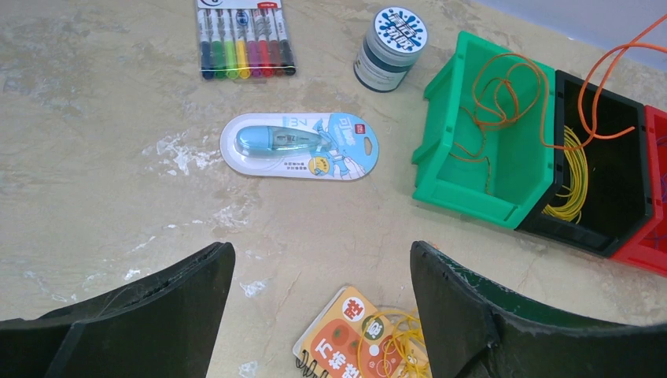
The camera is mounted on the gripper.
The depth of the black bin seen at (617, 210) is 37.5 centimeters.
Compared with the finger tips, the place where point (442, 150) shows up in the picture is higher.
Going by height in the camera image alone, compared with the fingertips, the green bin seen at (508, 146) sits higher.
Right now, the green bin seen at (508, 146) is 33.4 centimeters from the gripper tips.
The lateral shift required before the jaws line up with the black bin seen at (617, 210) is 32.0 centimeters right.
